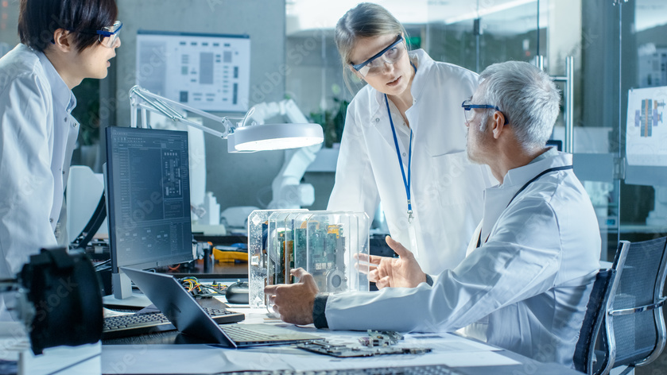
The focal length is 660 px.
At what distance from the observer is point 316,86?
760 cm

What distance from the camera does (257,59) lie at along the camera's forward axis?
4337mm

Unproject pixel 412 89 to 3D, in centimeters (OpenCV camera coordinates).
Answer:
(28, -35, 234)

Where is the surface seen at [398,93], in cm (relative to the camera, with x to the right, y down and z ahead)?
(22, -32, 224)

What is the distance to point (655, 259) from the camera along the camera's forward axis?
6.04ft

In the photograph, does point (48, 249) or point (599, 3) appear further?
point (599, 3)

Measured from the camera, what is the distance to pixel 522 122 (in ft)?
5.38

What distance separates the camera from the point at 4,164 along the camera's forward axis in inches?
56.1

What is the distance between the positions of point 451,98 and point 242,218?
6.15 ft

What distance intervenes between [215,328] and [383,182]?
1.22 meters

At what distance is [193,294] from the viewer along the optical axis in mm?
1928

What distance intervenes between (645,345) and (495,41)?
3.83 metres

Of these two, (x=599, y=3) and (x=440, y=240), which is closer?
(x=440, y=240)

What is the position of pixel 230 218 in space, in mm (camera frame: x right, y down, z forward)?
(-609, 185, 3901)

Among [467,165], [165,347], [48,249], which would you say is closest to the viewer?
[48,249]

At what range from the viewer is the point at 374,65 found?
6.99 feet

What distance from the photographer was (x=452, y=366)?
1196 mm

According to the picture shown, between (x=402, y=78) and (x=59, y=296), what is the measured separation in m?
1.51

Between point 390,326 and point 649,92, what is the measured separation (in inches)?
97.5

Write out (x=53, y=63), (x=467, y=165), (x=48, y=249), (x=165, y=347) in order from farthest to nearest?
(x=467, y=165) > (x=53, y=63) > (x=165, y=347) > (x=48, y=249)

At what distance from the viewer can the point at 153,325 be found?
1.51m

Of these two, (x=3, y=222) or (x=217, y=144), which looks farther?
(x=217, y=144)

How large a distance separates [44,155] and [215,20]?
2.95 m
